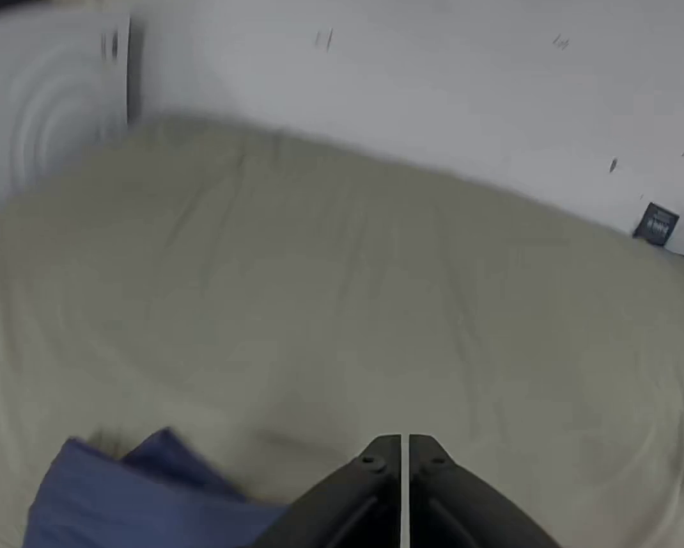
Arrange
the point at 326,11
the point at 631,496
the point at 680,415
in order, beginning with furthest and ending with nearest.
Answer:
the point at 326,11, the point at 680,415, the point at 631,496

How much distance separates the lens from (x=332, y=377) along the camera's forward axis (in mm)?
438

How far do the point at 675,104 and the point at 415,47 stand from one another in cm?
82.1

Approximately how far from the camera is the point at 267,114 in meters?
1.094

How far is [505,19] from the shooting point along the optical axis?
77.0 centimetres

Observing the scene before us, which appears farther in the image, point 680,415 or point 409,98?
point 409,98

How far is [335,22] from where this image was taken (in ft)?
2.929

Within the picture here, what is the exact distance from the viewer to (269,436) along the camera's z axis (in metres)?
0.356

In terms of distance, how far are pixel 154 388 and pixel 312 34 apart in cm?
99.5

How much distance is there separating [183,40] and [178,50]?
41mm

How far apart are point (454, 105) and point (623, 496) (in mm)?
999

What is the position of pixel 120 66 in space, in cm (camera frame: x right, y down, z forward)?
(-70.3, -61.5, 87.8)

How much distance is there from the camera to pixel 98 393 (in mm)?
363

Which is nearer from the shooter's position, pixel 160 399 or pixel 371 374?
pixel 160 399

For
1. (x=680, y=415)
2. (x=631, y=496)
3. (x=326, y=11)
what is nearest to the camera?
(x=631, y=496)

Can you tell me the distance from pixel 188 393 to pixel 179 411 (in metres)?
0.027

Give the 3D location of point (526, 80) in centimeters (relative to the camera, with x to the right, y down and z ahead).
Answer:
(49.8, -55.6, 84.2)

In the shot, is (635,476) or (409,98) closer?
(635,476)

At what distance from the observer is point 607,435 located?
1.194 feet

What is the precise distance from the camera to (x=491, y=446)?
35.9cm

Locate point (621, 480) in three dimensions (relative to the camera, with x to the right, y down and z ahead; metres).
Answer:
(0.329, 0.258, 0.303)

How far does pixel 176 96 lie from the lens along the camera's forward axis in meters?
1.126

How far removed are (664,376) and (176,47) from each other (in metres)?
1.609
